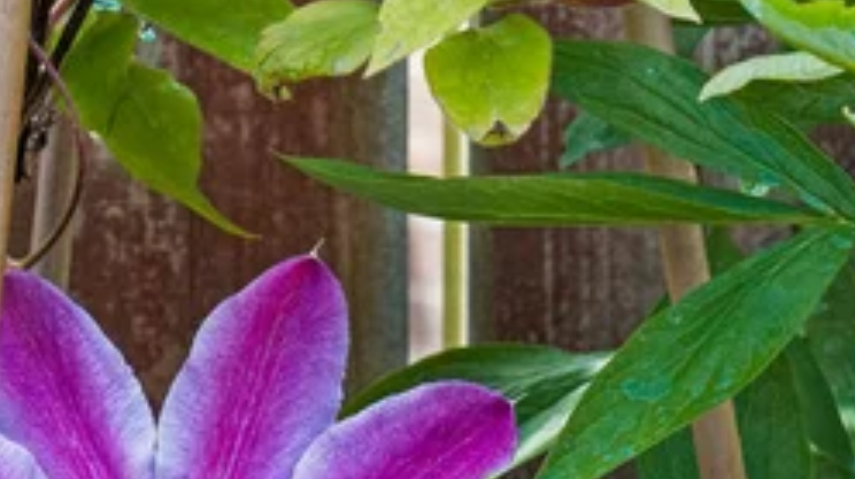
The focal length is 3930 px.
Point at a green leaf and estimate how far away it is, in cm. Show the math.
Location: (553, 201)
Opposite edges: (291, 160), (808, 215)
Apparent span = sqrt((808 - 291)^2 + (215 - 160)^2) = 520 px
Real span ≈ 11.2 cm
Depth = focal length * real span / apparent span = 3930 * 11.2 / 520 = 84.6 cm
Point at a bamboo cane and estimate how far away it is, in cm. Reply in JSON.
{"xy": [639, 22], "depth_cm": 88.5}
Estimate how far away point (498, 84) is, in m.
0.788
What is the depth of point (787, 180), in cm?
86.0
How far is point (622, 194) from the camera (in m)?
0.840
